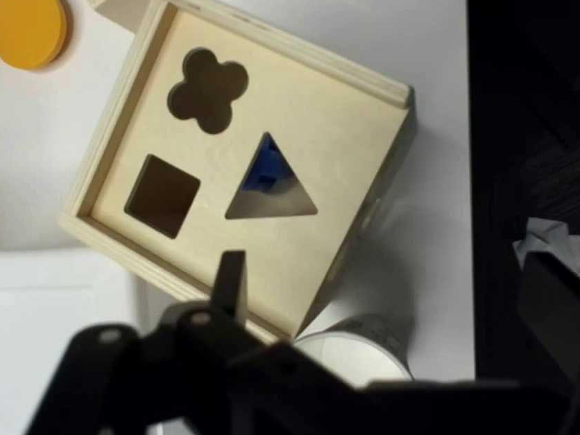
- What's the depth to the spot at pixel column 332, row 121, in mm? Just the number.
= 246
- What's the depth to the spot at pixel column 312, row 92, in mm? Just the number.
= 248
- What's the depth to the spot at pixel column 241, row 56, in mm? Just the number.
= 257
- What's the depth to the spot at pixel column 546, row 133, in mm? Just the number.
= 1034
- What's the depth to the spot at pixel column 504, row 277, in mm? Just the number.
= 1062
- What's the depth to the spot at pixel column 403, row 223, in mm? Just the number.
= 370
